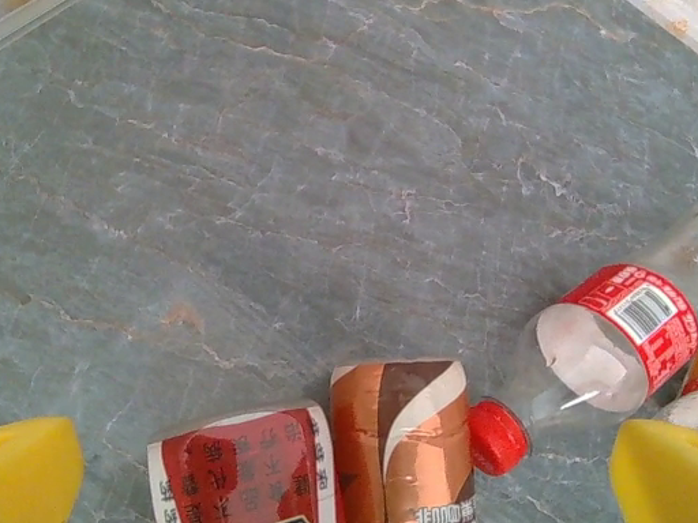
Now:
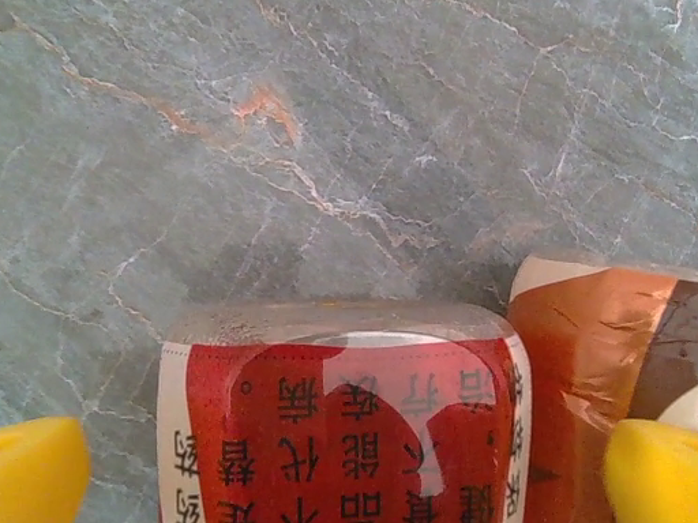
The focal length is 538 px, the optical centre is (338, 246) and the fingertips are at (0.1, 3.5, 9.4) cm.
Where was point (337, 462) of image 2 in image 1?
[235, 476]
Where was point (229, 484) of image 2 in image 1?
[188, 496]
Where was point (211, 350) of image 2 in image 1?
[171, 440]
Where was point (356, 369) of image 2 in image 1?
[237, 433]
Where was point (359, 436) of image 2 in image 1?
[243, 463]
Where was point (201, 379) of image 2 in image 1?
[168, 454]
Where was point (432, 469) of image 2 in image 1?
[279, 471]
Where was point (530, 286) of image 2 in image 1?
[334, 383]
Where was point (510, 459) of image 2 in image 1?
[316, 461]
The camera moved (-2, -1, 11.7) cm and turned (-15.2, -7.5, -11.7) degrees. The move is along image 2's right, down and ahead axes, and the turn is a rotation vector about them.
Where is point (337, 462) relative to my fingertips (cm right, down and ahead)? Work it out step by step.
In image 1: (235, 476)
Lens distortion: small
With the camera's turn undone = (235, 476) rotated by (15.2, 7.5, 11.7) degrees = (284, 303)
Parallax in y = 303 − 462 = -159 px
Pixels from centre = 303 − 246 = 57 px
Depth = (focal length × move down − pixels from centre × move ahead) ÷ parallax = (538 × (-1) − 57 × 11.7) ÷ (-159) = (-538 − 666.9) ÷ (-159) = -1204.9 ÷ (-159) = 7.6 cm
Right of the camera = (x − centre x) × depth ÷ focal length = (337 − 338) × 7.6 ÷ 538 = 0.0 cm
Down from the camera = (y − centre y) × depth ÷ focal length = (462 − 246) × 7.6 ÷ 538 = 3.1 cm
Offset = (right, down, depth) − fingertips = (0.0, 3.1, 7.6) − (0.1, 3.5, 9.4) = (-0.1, -0.4, -1.8) cm
If I closed now, would that point be between the fingertips? maybe
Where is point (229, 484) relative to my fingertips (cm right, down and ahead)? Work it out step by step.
In image 1: (188, 496)
Lens distortion: small
With the camera's turn undone = (188, 496) rotated by (15.2, 7.5, 11.7) degrees = (241, 310)
Parallax in y = 310 − 484 = -174 px
Pixels from centre = 310 − 246 = 64 px
Depth = (focal length × move down − pixels from centre × move ahead) ÷ parallax = (538 × (-1) − 64 × 11.7) ÷ (-174) = (-538 − 748.8) ÷ (-174) = -1286.8 ÷ (-174) = 7.4 cm
Right of the camera = (x − centre x) × depth ÷ focal length = (229 − 338) × 7.4 ÷ 538 = -1.5 cm
Down from the camera = (y − centre y) × depth ÷ focal length = (484 − 246) × 7.4 ÷ 538 = 3.3 cm
Offset = (right, down, depth) − fingertips = (-1.5, 3.3, 7.4) − (0.1, 3.5, 9.4) = (-1.6, -0.2, -2.0) cm
If I closed now, would that point be between the fingertips? maybe
